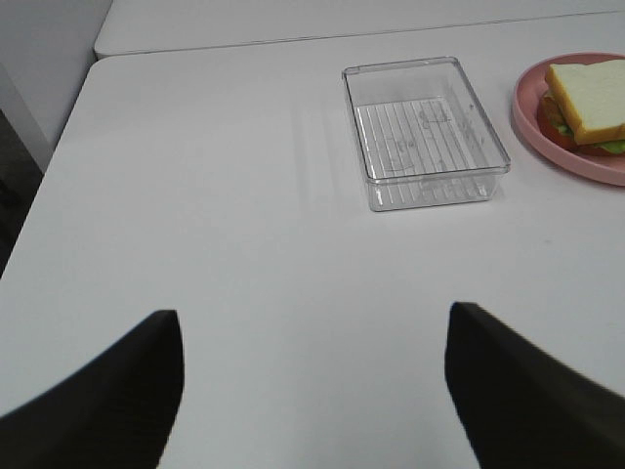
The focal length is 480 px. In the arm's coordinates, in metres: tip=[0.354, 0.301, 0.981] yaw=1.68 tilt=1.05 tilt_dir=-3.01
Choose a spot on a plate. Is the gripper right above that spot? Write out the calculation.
Plate: at (598, 168)
Spot straight below the gripper: below the image
Offset right in the image ≈ 0.270 m
Offset up in the image ≈ 0.273 m
Image right, in the arm's axes = (cos(yaw), sin(yaw)) = (cos(1.68), sin(1.68)) = (-0.109, 0.994)
Image up, in the arm's axes = (-sin(yaw), cos(yaw)) = (-0.994, -0.109)
Move = offset right · image right + offset up · image up = 0.270 · (-0.109, 0.994) + 0.273 · (-0.994, -0.109) = (-0.301, 0.239) m
Target = tip + move = (0.354, 0.301) + (-0.301, 0.239) = (0.053, 0.540) m
Length of the move = √((-0.301)² + 0.239²) = 0.384 m
Lined up (within 0.02 m)? 0.384 ≥ 0.02, so no
